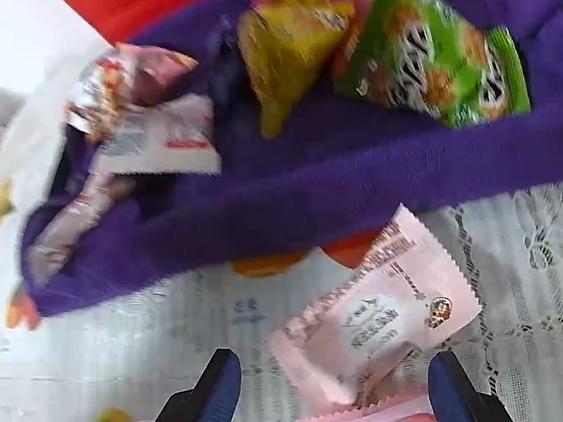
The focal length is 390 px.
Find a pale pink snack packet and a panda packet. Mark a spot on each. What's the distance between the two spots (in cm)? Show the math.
Pale pink snack packet: pixel (408, 297), depth ≈ 12.9 cm
Panda packet: pixel (414, 55), depth ≈ 14.2 cm
Difference in the image plane ≈ 9.7 cm
Depth difference = 14.2 - 12.9 = 1.3 cm
Straight-line distance = √(difference in the image plane² + depth difference²) = √(9.7² + 1.3²) = 9.8 cm
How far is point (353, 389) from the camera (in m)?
0.124
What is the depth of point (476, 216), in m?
0.150
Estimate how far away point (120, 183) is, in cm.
18.3
